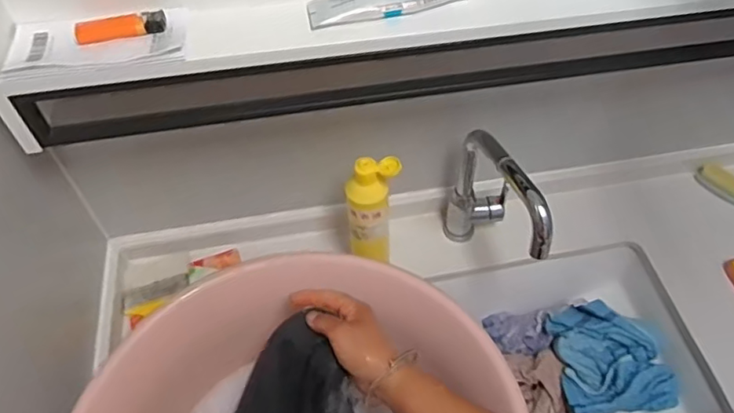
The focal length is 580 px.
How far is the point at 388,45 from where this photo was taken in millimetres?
560

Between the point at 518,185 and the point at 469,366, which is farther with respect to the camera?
the point at 518,185

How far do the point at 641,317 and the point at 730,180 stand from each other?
25.5 cm

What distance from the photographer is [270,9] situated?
59.2cm

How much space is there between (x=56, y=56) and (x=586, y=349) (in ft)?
2.439

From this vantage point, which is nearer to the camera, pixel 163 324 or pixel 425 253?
pixel 163 324

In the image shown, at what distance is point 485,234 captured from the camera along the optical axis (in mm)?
874

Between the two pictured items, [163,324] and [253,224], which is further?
[253,224]

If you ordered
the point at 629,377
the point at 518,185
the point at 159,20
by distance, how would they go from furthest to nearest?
the point at 629,377 > the point at 518,185 > the point at 159,20

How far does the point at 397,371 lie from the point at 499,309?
0.448 meters

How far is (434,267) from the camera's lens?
34.20 inches

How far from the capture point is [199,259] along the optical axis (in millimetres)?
853

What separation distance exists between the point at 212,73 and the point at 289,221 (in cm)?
35.0

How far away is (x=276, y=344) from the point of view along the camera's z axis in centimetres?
60.2

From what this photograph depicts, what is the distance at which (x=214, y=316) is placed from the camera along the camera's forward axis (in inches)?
25.34

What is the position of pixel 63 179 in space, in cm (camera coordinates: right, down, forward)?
(-37.2, -3.3, 73.0)

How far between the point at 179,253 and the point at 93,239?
0.118m

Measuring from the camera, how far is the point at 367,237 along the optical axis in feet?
2.436

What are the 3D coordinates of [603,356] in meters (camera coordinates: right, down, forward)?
(0.338, 0.214, 0.821)

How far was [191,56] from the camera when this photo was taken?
1.776 ft

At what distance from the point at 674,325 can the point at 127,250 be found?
0.792 m

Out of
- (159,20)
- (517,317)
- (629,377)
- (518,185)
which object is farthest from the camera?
(517,317)

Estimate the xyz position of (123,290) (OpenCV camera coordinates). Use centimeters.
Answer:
(-34.4, 11.9, 83.9)
